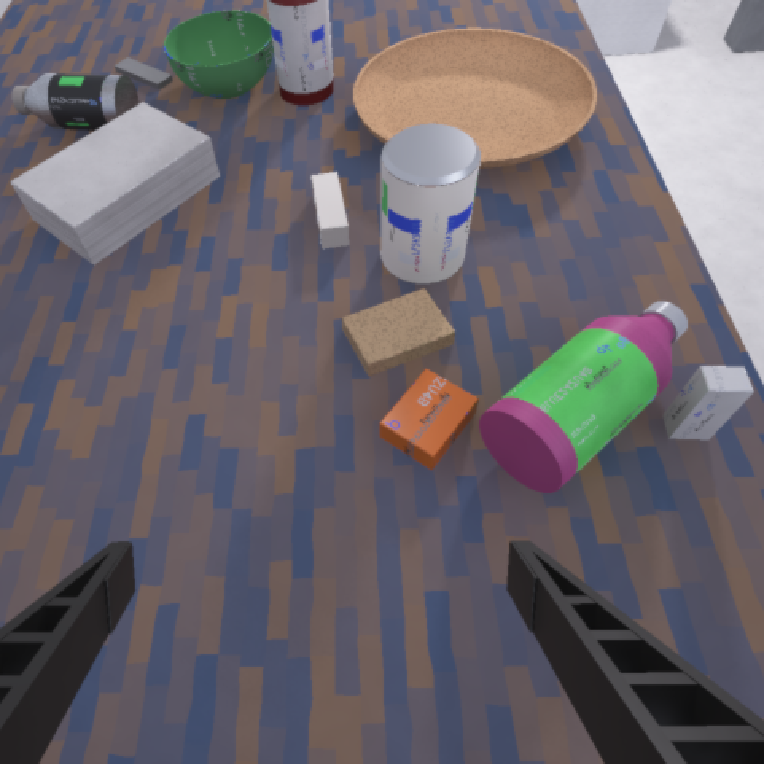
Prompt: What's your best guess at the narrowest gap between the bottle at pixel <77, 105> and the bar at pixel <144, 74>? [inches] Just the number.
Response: 2.0

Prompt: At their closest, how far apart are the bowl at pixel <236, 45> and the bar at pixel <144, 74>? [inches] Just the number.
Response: 0.9

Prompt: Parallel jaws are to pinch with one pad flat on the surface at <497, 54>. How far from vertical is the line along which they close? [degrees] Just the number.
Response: 33

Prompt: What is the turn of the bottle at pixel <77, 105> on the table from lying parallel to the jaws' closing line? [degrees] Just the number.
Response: 11

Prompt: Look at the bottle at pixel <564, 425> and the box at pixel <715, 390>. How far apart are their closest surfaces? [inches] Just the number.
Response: 0.3

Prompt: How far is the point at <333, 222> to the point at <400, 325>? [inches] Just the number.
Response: 5.0

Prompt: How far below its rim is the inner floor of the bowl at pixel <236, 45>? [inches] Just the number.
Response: 1.9

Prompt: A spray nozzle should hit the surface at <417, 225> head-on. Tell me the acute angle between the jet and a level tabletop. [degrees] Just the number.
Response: 0

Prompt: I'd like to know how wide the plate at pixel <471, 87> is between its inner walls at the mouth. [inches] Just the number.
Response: 9.5

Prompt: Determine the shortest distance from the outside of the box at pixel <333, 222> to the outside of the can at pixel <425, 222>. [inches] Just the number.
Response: 1.2

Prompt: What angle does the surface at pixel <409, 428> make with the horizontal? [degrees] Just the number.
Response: 1

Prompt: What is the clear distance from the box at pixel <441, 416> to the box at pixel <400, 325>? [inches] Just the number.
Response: 0.9

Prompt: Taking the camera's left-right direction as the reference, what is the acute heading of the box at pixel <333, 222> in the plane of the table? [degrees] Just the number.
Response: 80

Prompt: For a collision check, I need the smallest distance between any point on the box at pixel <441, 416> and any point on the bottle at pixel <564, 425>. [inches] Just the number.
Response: 0.5

